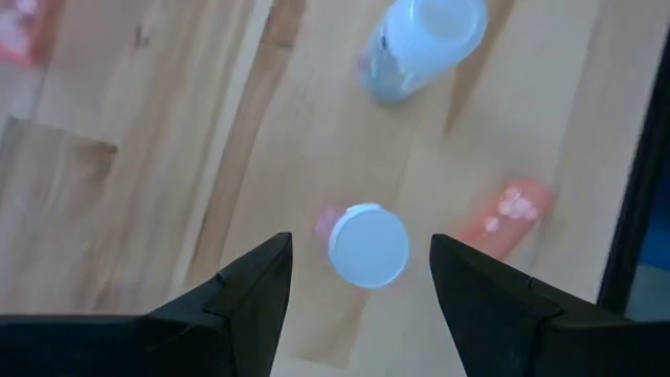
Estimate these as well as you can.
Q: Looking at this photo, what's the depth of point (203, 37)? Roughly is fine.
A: 158 mm from the camera.
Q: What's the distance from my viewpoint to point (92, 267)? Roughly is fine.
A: The camera is 155 mm from point (92, 267).
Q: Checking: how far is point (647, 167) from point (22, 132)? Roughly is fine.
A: Around 333 mm.
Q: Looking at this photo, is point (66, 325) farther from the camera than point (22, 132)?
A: no
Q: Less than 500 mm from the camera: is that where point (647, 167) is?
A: yes
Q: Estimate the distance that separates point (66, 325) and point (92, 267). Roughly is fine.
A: Approximately 150 mm.
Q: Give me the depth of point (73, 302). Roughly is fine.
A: Estimated at 154 mm.
